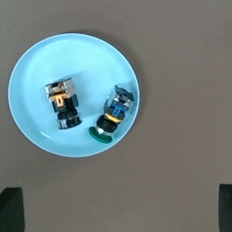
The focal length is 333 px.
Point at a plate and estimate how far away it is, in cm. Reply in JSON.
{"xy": [30, 107], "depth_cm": 48.9}
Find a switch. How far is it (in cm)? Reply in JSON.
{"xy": [63, 103], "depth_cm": 45.3}
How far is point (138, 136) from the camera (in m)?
0.512
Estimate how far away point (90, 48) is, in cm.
47.3
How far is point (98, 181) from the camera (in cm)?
52.5
